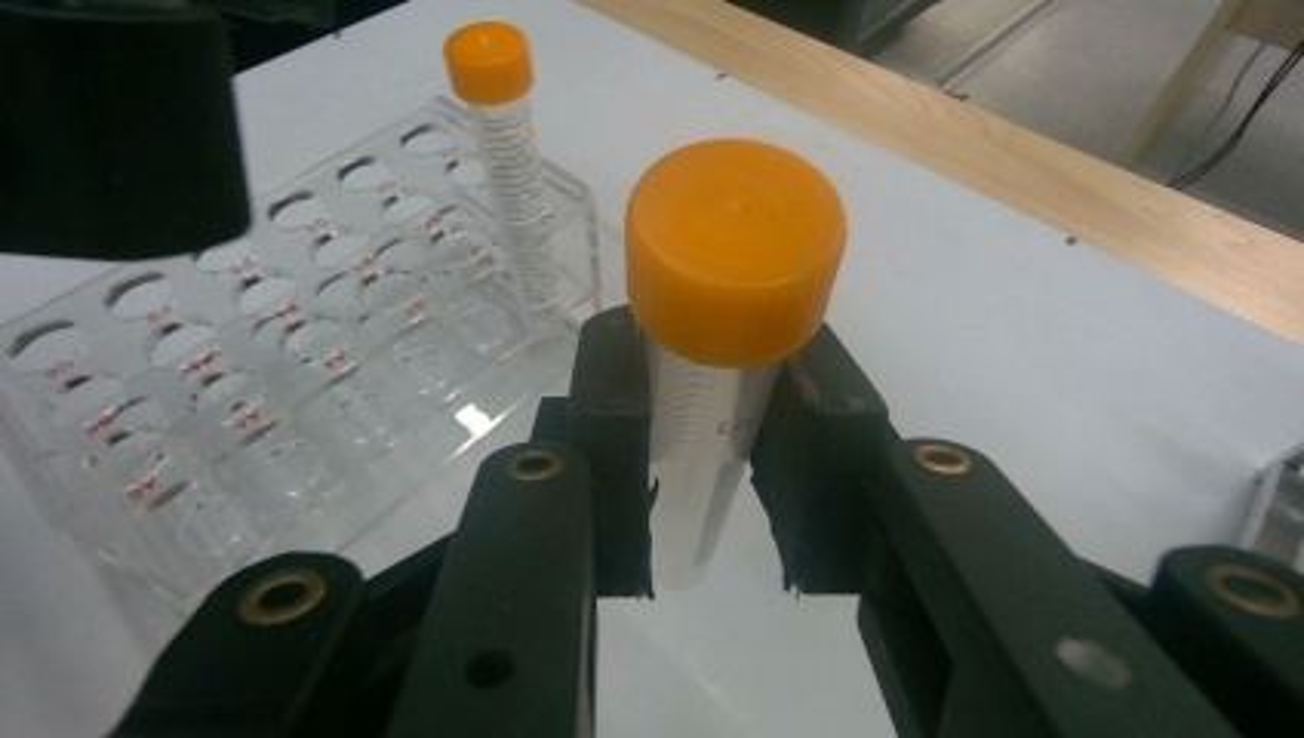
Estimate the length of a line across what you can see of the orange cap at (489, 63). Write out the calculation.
Real span ≈ 2.0 cm
Edge pixels: (447, 63), (530, 63)
Span in the image = 530 − 447 = 83 px
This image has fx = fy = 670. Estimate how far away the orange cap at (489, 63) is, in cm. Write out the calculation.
Depth = focal length × real span / span in the image = 670 × 2.0 / 83 = 16.1 cm
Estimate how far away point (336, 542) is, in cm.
21.0
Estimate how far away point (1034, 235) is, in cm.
29.8
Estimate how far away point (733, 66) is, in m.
0.42
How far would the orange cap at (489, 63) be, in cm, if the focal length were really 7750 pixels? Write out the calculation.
Depth = focal length × real span / span in the image = 7750 × 2.0 / 83 = 186.7 cm
